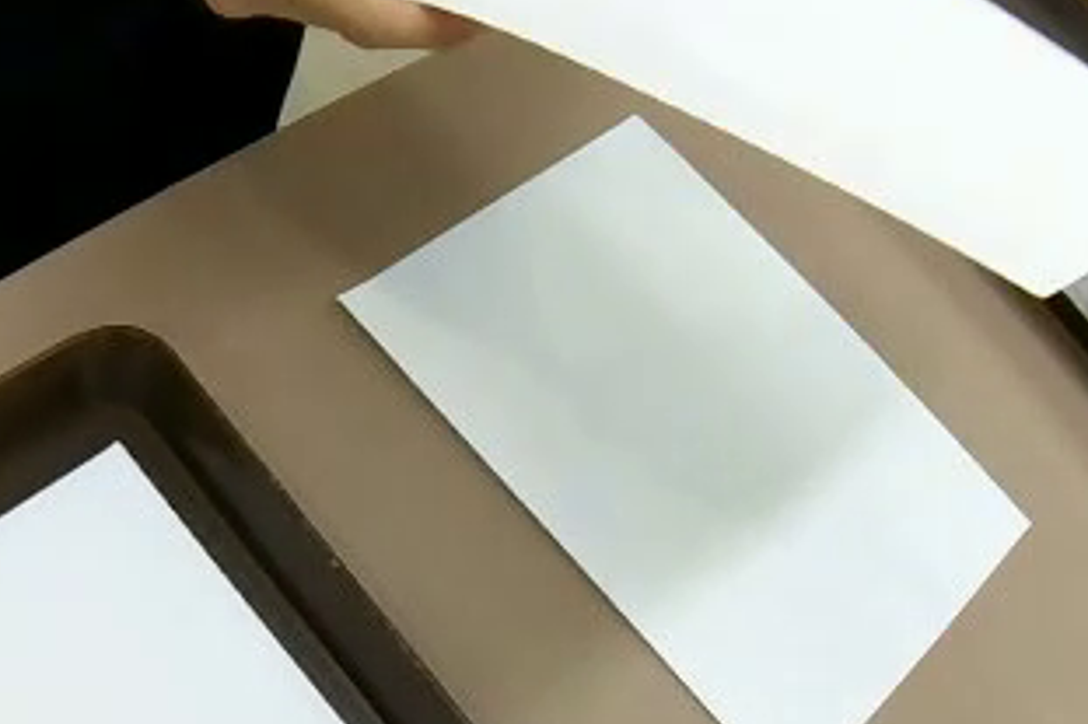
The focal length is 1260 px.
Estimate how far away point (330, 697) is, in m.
0.482
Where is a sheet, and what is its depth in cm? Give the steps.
Location: (715, 445)
Opposite edges: (496, 203), (911, 663)
Span in the image = √((911 - 496)² + (663 - 203)²) = 620 px
Physical span ≈ 29.3 cm
Distance from the camera = focal length × physical span / span in the image = 1260 × 29.3 / 620 = 59.5 cm
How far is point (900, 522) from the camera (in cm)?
57.2
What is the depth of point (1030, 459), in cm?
60.6
